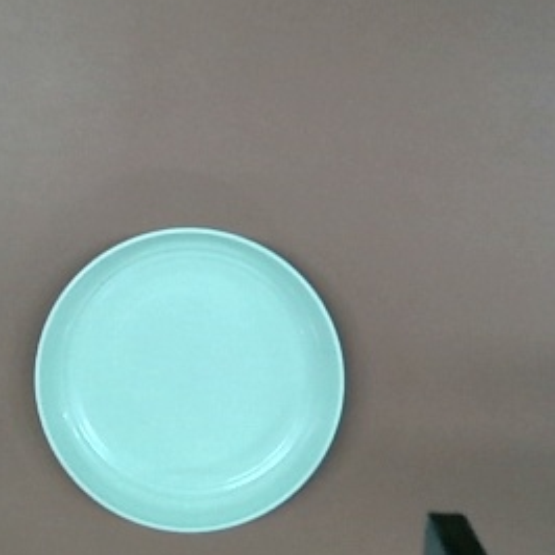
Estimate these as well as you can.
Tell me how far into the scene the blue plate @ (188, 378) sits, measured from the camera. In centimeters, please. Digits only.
54.0
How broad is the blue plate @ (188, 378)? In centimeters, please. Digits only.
19.8
